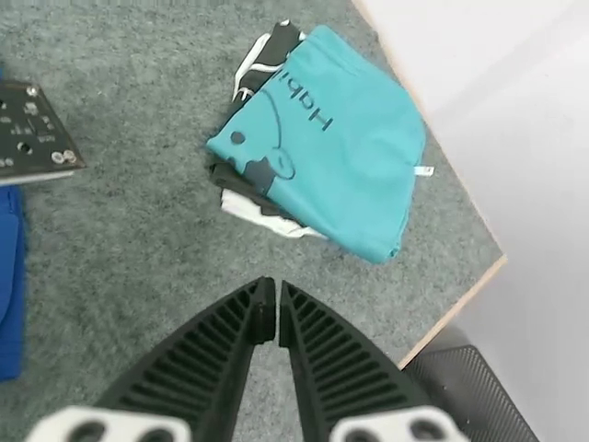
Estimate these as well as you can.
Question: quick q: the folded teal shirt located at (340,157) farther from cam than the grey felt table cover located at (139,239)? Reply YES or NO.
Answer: YES.

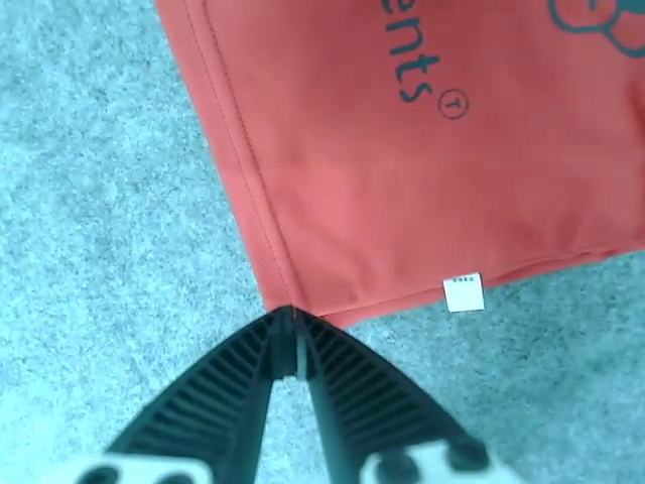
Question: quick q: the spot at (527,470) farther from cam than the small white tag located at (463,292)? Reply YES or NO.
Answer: YES.

